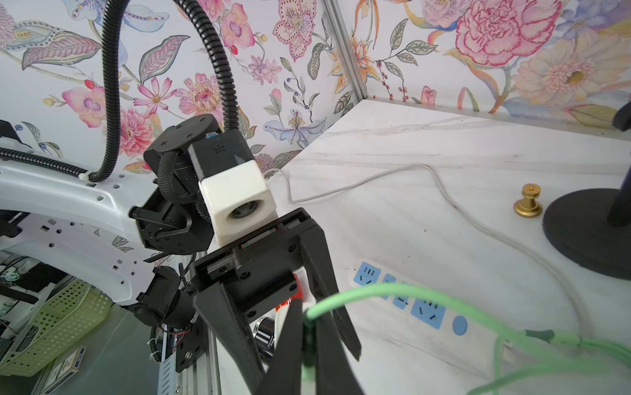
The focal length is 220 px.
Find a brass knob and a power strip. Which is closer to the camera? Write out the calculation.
Brass knob: pixel (526, 206), depth ~ 31.1 cm
Power strip: pixel (465, 339), depth ~ 24.4 cm
Depths: 24.4 < 31.1
Answer: power strip
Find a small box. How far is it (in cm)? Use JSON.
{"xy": [66, 368], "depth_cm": 60.2}
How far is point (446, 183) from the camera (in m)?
0.413
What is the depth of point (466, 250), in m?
0.325
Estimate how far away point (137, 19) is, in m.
0.521
